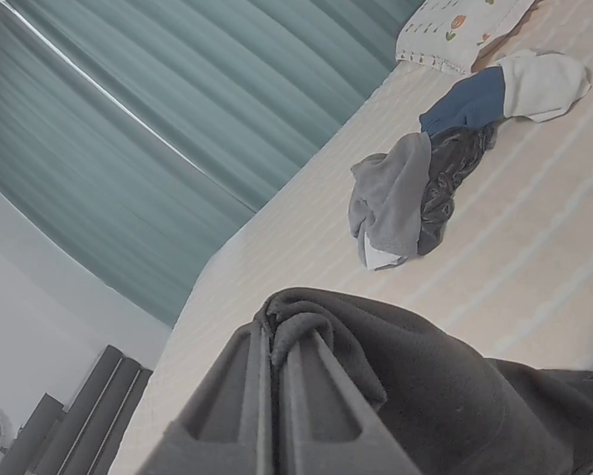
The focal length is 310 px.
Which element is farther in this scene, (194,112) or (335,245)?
(194,112)

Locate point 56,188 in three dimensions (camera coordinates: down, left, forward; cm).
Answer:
(-30.7, 193.8, 206.0)

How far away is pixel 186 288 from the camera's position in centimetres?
255.0

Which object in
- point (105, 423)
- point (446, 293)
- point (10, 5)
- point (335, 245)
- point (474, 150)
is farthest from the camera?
point (105, 423)

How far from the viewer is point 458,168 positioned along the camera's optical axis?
20.21 inches

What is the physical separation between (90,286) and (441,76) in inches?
119.07

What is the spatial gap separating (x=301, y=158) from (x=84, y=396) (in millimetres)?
2392

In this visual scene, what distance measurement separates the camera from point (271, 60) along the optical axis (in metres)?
1.48

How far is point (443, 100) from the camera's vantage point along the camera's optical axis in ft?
1.71

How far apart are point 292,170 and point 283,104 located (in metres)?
0.41

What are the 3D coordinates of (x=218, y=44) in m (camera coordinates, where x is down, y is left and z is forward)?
(-1.033, 0.419, 1.422)

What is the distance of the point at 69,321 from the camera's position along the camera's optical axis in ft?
7.45

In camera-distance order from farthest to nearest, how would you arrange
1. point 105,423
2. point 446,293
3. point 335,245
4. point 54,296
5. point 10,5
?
point 54,296, point 105,423, point 10,5, point 335,245, point 446,293

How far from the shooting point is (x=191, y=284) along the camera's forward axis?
2510 mm

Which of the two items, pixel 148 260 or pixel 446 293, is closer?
pixel 446 293

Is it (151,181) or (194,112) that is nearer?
(194,112)

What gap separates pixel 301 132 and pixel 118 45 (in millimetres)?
1245

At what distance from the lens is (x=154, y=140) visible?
1.78 meters

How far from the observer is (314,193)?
1.13 meters

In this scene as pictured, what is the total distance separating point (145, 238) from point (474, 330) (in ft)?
7.72

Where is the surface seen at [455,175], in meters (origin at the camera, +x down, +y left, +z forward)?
(-0.100, -0.287, 0.520)

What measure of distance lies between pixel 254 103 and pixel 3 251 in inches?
97.88

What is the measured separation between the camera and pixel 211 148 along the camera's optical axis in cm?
179.5
